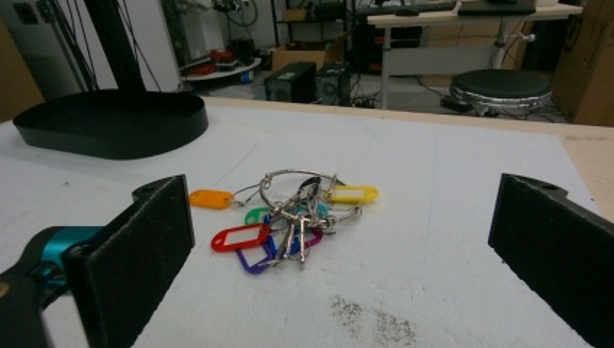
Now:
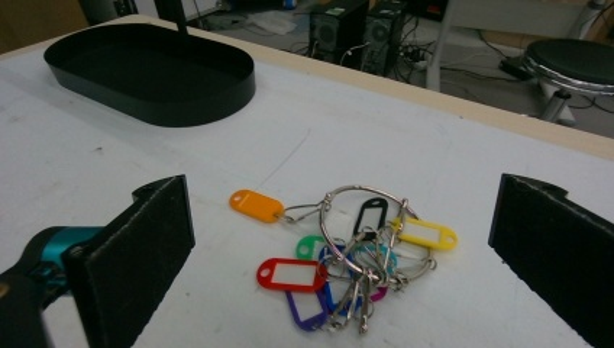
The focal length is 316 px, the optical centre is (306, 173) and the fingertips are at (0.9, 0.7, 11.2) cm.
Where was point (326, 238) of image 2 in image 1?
[265, 201]
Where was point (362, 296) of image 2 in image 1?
[298, 236]
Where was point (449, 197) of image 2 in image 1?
[374, 170]
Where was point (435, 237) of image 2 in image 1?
[360, 194]
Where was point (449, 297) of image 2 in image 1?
[375, 233]
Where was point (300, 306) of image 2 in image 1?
[249, 258]
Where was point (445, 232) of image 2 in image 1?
[369, 190]
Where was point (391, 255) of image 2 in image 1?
[322, 207]
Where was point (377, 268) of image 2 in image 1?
[308, 214]
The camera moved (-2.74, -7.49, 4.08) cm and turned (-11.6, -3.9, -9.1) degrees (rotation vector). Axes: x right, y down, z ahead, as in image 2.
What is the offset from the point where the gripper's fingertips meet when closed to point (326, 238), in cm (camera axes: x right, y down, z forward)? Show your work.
In image 1: (265, 201)
Lens distortion: small
Without the rotation = (265, 201) rotated by (11.6, 3.9, 9.1) degrees = (288, 132)
Disparity in y = 132 − 238 = -106 px
Pixels from centre = 132 − 173 = -41 px
Depth = (focal length × move down − pixels from centre × move ahead) / disparity = (316 × (-7.49) − (-41) × 4.08) / (-106) = (-2366.84 − (-167.28)) / (-106) = -2199.56 / (-106) = 20.8 cm
Right of the camera = (x − centre x) × depth / focal length = (326 − 306) × 20.8 / 316 = 1.3 cm
Down from the camera = (y − centre y) × depth / focal length = (238 − 173) × 20.8 / 316 = 4.3 cm
Offset = (right, down, depth) − fingertips = (1.3, 4.3, 20.8) − (0.9, 0.7, 11.2) = (0.4, 3.6, 9.6) cm
Between the fingers? no
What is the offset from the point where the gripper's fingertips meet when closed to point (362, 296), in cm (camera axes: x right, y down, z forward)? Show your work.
In image 1: (298, 236)
Lens distortion: small
Without the rotation = (298, 236) rotated by (11.6, 3.9, 9.1) degrees = (315, 171)
Disparity in y = 171 − 296 = -125 px
Pixels from centre = 171 − 173 = -2 px
Depth = (focal length × move down − pixels from centre × move ahead) / disparity = (316 × (-7.49) − (-2) × 4.08) / (-125) = (-2366.84 − (-8.16)) / (-125) = -2358.68 / (-125) = 18.9 cm
Right of the camera = (x − centre x) × depth / focal length = (362 − 306) × 18.9 / 316 = 3.3 cm
Down from the camera = (y − centre y) × depth / focal length = (296 − 173) × 18.9 / 316 = 7.4 cm
Offset = (right, down, depth) − fingertips = (3.3, 7.4, 18.9) − (0.9, 0.7, 11.2) = (2.4, 6.7, 7.7) cm
Between the fingers? no
